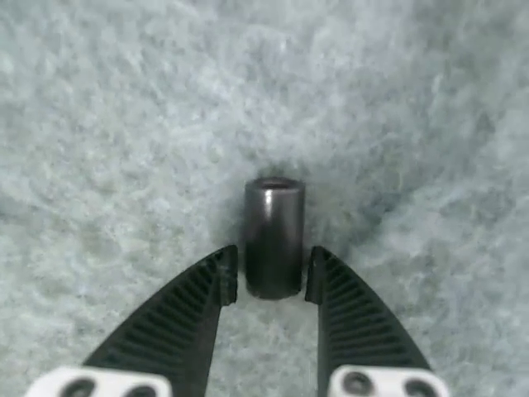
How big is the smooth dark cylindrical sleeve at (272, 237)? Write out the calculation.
Physical size ~ 3.7 cm
Edges: (271, 299), (273, 177)
Size in pixels = sqrt((273 - 271)**2 + (299 - 177)**2) = 122 px
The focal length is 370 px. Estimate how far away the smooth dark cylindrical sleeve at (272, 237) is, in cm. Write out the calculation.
Distance from the camera = focal length * physical size / size in pixels = 370 * 3.7 / 122 = 11.2 cm
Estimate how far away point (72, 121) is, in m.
0.111
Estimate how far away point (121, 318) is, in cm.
12.7
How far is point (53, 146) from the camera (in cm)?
11.3
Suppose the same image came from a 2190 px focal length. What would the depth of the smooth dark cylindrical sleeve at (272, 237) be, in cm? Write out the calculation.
Distance from the camera = focal length * physical size / size in pixels = 2190 * 3.7 / 122 = 66.4 cm
